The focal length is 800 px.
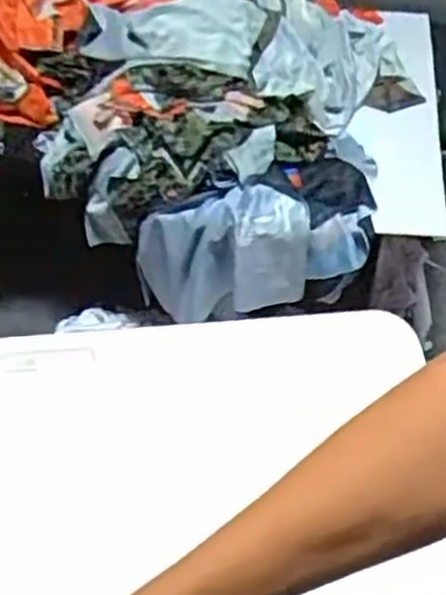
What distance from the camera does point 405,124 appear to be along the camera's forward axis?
1.339 metres

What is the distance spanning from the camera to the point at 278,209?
46.68 inches

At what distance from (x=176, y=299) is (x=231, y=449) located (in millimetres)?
614

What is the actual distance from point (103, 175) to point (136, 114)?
0.101 m

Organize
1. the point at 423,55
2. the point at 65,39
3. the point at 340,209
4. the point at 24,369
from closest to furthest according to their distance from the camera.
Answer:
the point at 24,369 < the point at 340,209 < the point at 65,39 < the point at 423,55

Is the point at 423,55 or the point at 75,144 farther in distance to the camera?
the point at 423,55

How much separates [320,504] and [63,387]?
345 mm

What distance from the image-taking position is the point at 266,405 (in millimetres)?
684

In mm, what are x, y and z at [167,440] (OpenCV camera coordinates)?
(-47, 122, 684)

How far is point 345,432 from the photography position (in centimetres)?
36.8

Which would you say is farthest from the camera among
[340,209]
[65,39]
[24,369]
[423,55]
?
[423,55]

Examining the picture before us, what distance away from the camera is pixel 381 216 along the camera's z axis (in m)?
1.187

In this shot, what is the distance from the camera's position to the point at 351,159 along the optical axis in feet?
4.130

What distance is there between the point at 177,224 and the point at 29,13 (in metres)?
0.418

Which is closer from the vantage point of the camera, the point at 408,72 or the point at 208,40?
the point at 208,40

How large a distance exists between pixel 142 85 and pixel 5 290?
2.447ft

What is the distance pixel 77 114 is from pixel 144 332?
71.6 centimetres

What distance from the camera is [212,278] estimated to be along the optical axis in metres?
1.246

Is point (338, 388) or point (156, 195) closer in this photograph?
point (338, 388)

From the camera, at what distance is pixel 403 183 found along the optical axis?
4.091 feet

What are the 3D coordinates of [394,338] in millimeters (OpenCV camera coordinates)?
(145, 34, 668)

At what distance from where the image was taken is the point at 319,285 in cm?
123.7

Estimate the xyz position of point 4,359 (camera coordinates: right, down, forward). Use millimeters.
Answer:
(-170, 49, 644)
